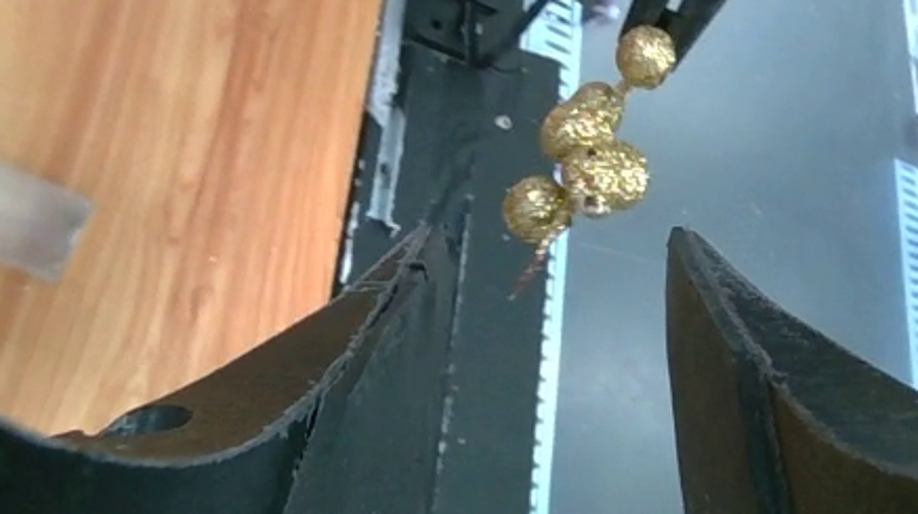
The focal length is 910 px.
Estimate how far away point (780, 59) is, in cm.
69.9
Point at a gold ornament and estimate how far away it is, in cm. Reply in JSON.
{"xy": [536, 204], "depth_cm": 18.0}
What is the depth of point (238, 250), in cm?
40.0
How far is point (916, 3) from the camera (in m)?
0.871
